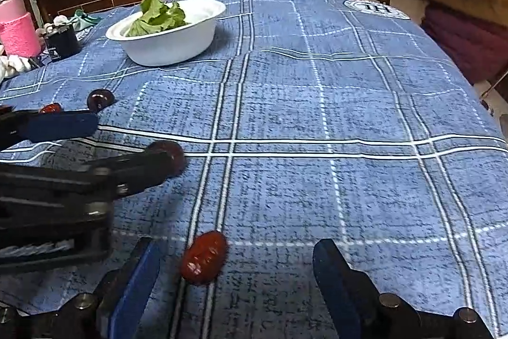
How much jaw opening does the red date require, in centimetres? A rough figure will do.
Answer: 2 cm
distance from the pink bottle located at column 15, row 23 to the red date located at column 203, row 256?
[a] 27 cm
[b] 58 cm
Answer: [b] 58 cm
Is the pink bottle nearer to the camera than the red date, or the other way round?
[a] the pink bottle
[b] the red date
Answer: [b] the red date
